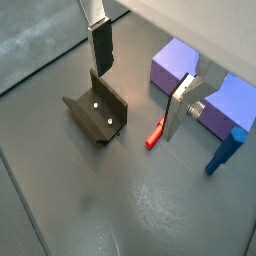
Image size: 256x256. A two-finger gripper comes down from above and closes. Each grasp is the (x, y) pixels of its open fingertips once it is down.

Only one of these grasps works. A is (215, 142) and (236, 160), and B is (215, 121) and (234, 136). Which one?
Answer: A

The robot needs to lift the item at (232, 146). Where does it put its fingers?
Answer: [[216, 135], [239, 160]]

